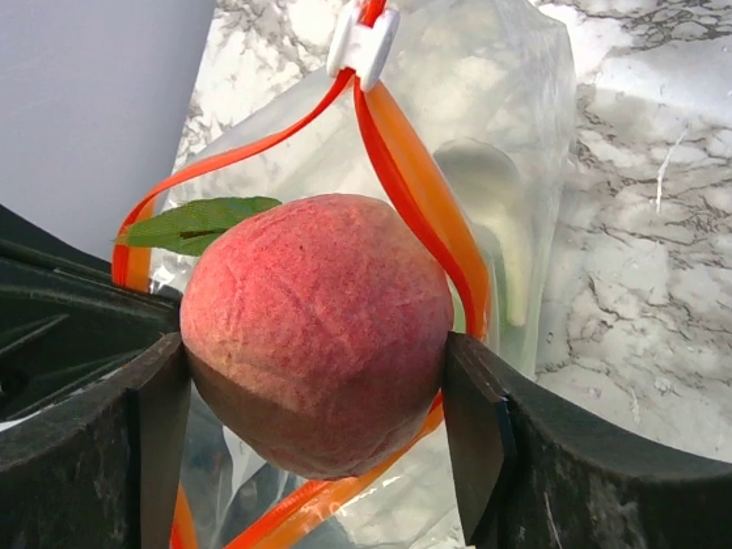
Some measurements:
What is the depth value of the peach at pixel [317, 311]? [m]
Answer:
It's 0.122 meters away.
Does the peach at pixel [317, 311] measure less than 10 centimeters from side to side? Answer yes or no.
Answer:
Yes.
